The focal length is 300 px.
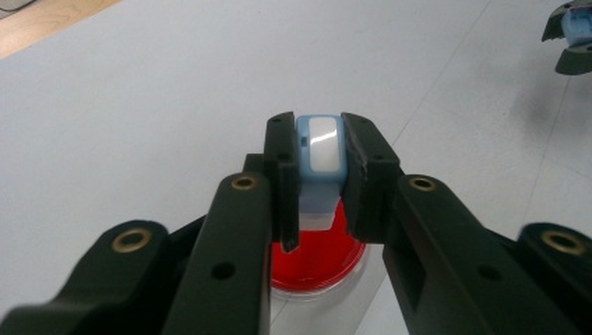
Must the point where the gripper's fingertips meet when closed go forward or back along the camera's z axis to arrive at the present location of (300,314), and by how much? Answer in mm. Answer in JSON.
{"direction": "forward", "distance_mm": 46}

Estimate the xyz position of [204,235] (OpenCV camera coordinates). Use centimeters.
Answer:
(-1.8, 1.3, 6.0)

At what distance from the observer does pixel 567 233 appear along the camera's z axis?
63 millimetres

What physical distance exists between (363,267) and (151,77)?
212 millimetres

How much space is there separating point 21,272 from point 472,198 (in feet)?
0.864

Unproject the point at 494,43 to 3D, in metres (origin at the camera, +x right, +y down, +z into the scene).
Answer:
(0.189, -0.118, 0.285)

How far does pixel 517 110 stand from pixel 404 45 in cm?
10.9

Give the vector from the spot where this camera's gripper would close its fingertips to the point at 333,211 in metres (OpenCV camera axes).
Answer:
(0.009, 0.021, 0.005)

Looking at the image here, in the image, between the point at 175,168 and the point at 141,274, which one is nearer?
the point at 141,274

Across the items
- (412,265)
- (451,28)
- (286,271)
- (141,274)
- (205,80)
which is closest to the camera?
(141,274)

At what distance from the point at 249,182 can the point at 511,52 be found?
311 mm

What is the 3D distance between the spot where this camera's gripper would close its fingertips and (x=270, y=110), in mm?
128

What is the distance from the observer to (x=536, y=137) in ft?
0.736

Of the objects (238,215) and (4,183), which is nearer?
(238,215)

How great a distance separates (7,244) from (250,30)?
0.774 ft

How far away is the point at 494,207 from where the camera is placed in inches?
7.54

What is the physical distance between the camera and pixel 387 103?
0.237 m

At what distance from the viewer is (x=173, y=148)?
0.675 ft

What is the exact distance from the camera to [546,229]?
0.211 ft

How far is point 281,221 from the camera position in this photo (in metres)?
0.088

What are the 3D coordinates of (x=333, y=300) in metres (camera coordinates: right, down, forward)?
(0.019, 0.070, 0.158)

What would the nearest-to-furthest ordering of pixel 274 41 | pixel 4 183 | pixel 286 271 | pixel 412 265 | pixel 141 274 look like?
1. pixel 141 274
2. pixel 412 265
3. pixel 286 271
4. pixel 4 183
5. pixel 274 41

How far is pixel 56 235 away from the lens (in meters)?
0.170

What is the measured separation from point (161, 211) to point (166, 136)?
0.189ft

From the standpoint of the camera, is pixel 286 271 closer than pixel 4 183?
Yes

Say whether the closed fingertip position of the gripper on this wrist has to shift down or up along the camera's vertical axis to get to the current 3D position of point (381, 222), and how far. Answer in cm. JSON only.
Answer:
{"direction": "down", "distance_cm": 2.1}

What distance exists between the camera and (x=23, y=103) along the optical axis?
221 millimetres
